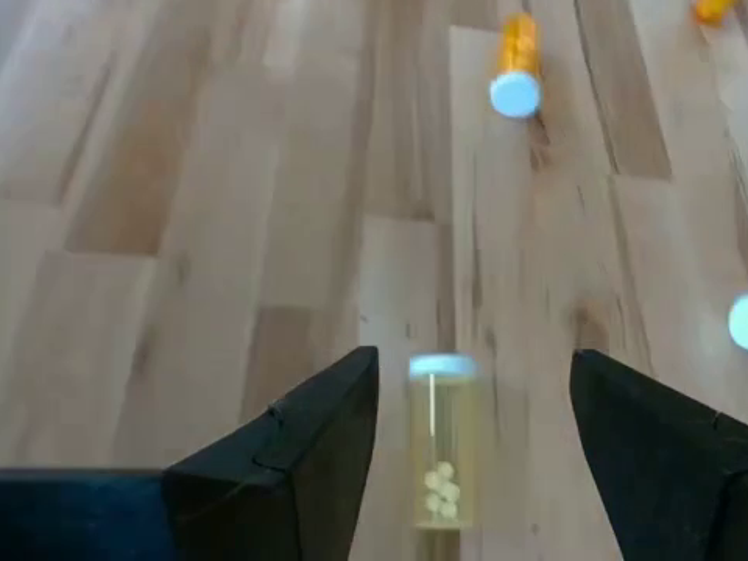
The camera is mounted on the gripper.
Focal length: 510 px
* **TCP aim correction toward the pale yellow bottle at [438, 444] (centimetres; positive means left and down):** (1.0, 7.7)
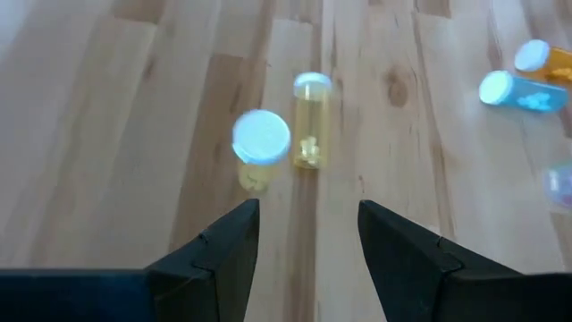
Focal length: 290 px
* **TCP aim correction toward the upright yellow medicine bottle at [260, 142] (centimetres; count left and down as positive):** (2.3, -1.9)
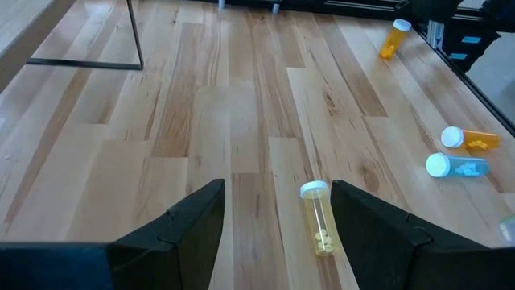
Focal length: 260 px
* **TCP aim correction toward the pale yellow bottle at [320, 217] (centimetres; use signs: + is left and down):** (-4.8, 9.3)
